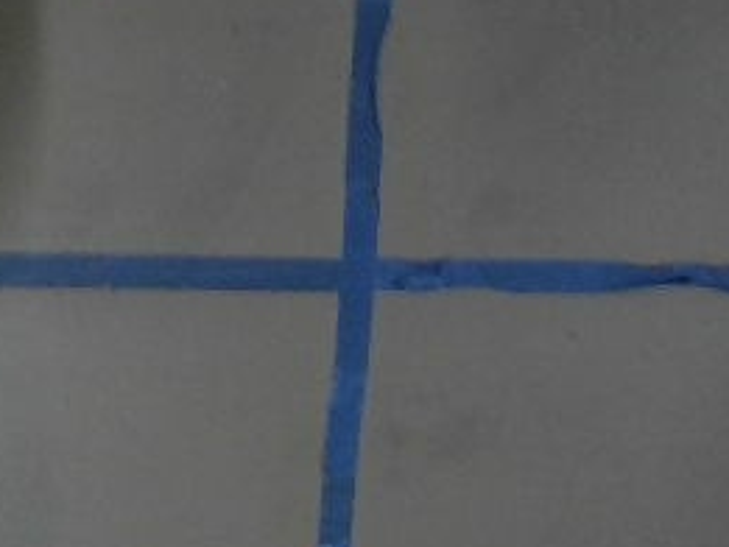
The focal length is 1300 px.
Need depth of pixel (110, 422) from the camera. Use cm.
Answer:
36.4 centimetres
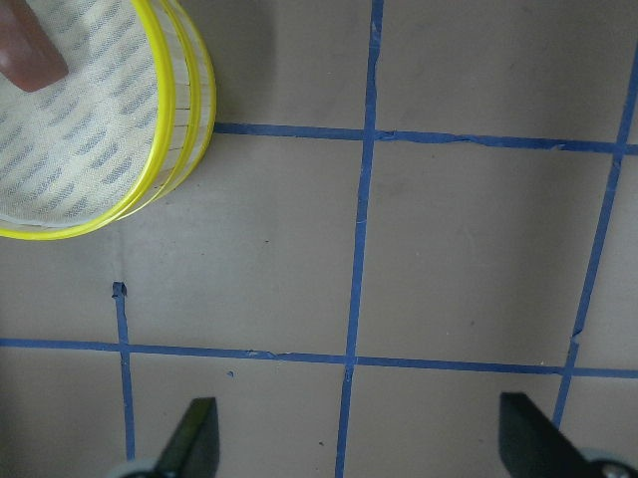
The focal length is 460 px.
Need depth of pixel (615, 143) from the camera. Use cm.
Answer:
43.1 centimetres
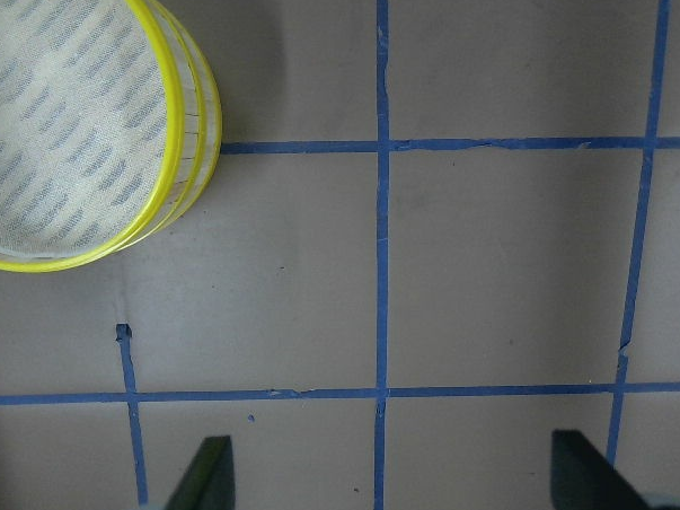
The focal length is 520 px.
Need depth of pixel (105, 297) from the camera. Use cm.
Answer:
49.2 centimetres
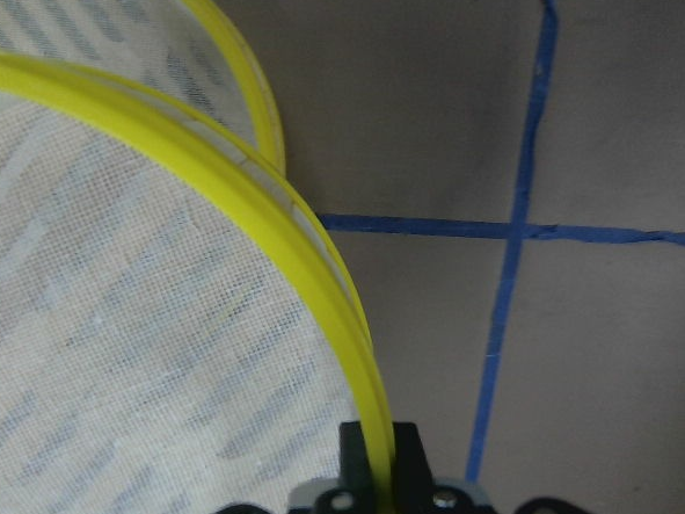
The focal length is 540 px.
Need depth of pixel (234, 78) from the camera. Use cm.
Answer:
26.6 centimetres
